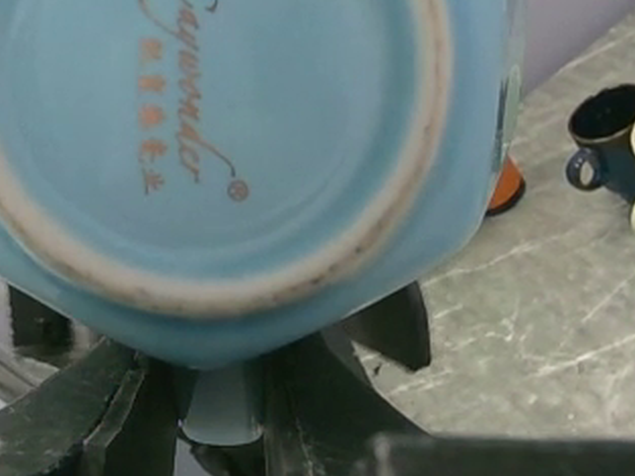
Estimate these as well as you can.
Pixel (19, 169) appears at a camera distance of 0.07 metres.
The estimated distance from pixel (252, 148) to pixel (19, 169) is 0.02 metres.
Pixel (187, 270) and pixel (124, 175) are 0.01 metres apart.
Pixel (585, 171) lies at roughly 0.70 metres from the camera.
